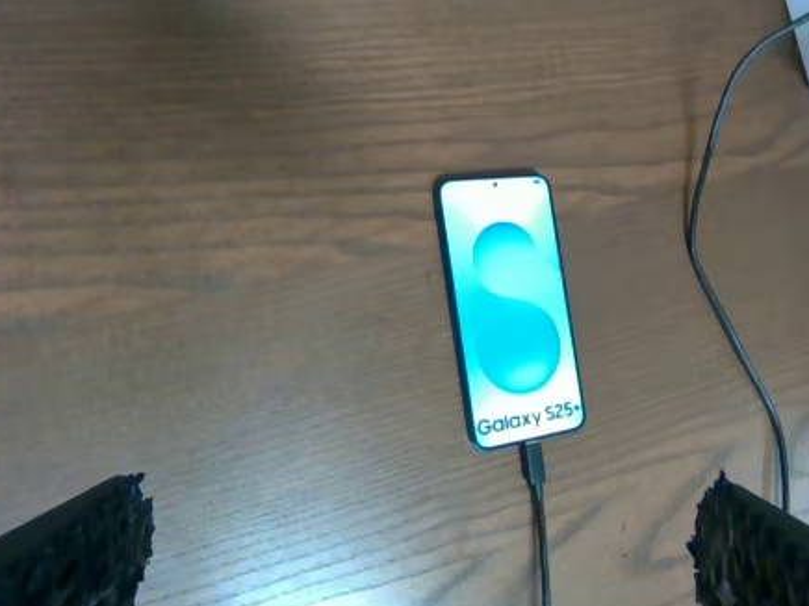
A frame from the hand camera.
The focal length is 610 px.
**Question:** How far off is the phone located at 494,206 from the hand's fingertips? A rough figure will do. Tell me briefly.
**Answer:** Distance from the fingertips to the phone located at 494,206: 28cm.

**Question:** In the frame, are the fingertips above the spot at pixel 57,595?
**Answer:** Yes.

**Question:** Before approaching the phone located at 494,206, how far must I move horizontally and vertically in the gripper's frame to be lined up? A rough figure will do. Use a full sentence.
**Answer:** Go 4cm to the right and 4cm down.

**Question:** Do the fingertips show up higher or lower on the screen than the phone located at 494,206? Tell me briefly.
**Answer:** The fingertips are lower in the photo.

